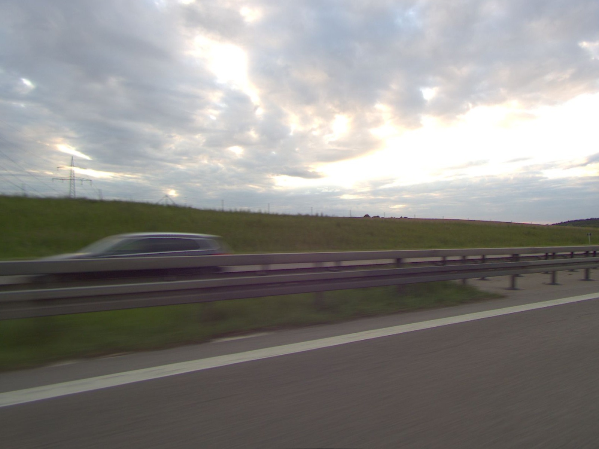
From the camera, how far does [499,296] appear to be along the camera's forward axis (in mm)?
8014

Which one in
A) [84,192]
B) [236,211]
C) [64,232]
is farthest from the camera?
[236,211]

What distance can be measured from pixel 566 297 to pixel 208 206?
101 ft

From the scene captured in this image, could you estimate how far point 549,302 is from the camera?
7.52 metres

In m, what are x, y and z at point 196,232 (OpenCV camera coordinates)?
(-6.78, 0.55, 25.08)

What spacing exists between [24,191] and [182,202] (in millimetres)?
11109

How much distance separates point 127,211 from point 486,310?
25.0m

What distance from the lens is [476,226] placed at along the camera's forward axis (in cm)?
4853

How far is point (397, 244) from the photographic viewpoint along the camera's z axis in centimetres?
3149

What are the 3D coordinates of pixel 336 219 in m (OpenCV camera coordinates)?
(4.01, -0.53, 39.32)

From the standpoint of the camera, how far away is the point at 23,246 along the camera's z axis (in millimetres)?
19906

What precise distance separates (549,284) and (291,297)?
8.03 m

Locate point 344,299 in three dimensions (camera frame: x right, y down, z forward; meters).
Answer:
(0.87, 1.39, 7.00)

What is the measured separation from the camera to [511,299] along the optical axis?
779 cm

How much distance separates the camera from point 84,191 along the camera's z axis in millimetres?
30610

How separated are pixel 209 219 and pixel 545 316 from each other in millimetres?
25550

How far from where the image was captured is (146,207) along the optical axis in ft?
98.3

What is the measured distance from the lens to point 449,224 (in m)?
46.9

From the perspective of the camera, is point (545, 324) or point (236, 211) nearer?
point (545, 324)

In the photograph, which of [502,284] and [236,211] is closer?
[502,284]

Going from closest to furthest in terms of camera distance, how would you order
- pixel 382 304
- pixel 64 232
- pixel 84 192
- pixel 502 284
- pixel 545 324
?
pixel 545 324, pixel 382 304, pixel 502 284, pixel 64 232, pixel 84 192

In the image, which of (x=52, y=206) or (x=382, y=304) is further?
(x=52, y=206)

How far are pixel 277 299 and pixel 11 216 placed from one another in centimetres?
2393
